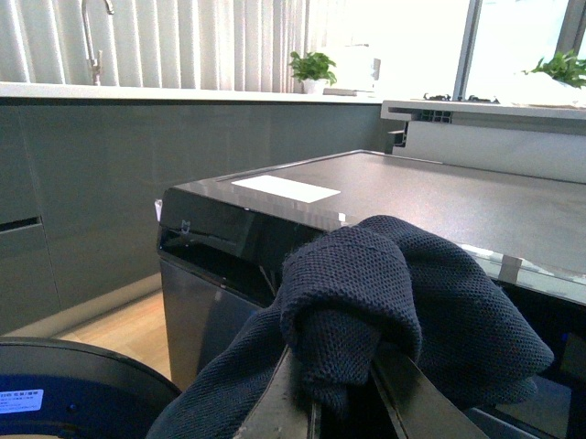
estimated depth of the surface at <124, 324>: 62.6 inches
distance from camera to the surface at <261, 189>: 18.3 inches
the surface at <172, 268> z-depth: 17.6 inches
distance camera to the surface at <195, 262>: 16.5 inches
